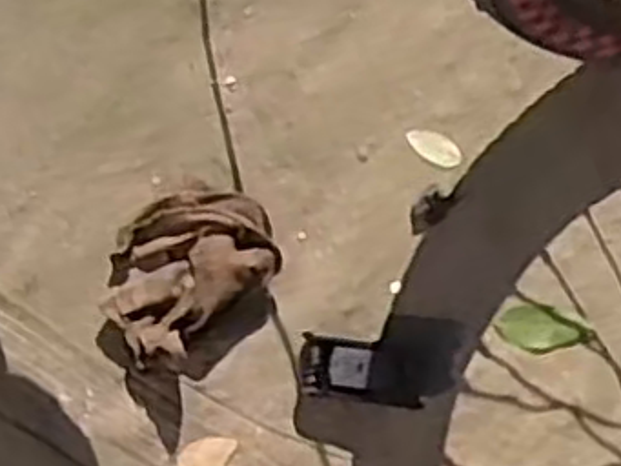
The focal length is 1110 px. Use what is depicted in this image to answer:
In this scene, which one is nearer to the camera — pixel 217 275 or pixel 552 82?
pixel 217 275

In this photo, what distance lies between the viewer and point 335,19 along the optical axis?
0.787 m

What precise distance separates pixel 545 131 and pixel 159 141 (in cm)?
26.8

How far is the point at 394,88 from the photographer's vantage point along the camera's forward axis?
79.1cm

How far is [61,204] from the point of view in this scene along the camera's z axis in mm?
747

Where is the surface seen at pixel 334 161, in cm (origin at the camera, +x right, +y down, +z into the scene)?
(1.6, -5.0, 78.0)

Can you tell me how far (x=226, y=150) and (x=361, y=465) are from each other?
237 millimetres

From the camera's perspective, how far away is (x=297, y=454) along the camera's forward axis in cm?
76.3

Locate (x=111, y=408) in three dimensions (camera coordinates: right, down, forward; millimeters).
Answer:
(-135, 120, 746)

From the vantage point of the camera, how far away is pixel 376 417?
771 millimetres

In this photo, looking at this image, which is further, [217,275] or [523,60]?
[523,60]

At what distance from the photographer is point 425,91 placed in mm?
795

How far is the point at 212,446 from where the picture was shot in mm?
751

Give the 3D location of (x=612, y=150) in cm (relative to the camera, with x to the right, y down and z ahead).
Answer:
(20.9, -5.7, 80.8)

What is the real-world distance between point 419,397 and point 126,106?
0.285 meters

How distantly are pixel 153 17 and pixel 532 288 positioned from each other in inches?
12.76

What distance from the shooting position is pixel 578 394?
0.794 m

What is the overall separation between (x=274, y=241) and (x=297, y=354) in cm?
8.0

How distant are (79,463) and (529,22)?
15.94 inches

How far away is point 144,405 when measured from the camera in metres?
0.748
